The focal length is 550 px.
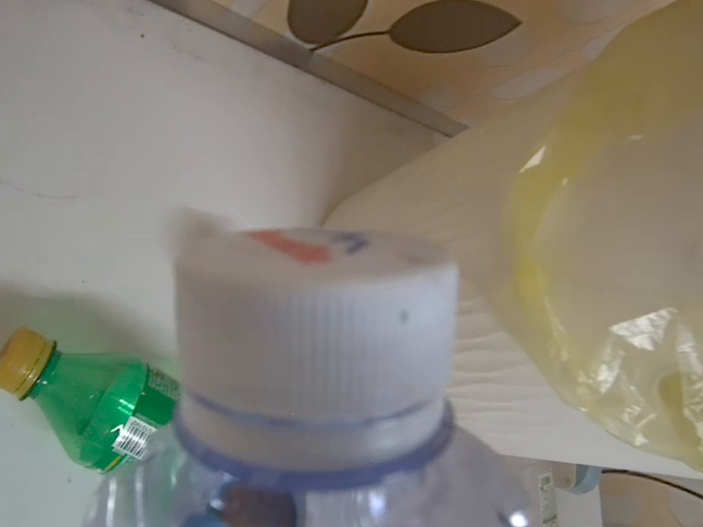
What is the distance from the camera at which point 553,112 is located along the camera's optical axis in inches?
11.83

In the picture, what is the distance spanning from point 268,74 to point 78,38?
0.152 meters

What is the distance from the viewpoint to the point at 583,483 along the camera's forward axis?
2.095 ft

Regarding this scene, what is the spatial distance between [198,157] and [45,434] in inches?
8.01

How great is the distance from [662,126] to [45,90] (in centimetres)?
33.2

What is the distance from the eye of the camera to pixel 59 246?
1.049 feet

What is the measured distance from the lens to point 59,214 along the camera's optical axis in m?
0.324

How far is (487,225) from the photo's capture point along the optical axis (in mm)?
318

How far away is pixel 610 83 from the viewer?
0.285 meters

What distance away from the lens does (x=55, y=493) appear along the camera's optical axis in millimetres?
289

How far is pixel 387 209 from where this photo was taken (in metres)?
0.406

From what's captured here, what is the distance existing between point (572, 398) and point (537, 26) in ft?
1.239

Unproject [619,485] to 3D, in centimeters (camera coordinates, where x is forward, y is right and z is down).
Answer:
(80.0, 38.3, 30.3)

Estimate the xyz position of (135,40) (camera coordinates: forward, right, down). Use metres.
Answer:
(0.384, -0.150, -0.140)

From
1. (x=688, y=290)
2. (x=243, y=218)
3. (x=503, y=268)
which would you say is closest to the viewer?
(x=688, y=290)

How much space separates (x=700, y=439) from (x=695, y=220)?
9.6cm

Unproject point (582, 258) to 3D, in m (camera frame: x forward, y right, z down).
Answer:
(0.267, 0.106, 0.000)

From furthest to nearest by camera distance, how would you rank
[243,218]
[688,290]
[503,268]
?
[243,218] → [503,268] → [688,290]

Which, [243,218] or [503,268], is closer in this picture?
[503,268]

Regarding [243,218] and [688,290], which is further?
[243,218]

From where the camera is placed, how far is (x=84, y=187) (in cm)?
33.9

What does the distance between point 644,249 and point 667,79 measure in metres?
0.072
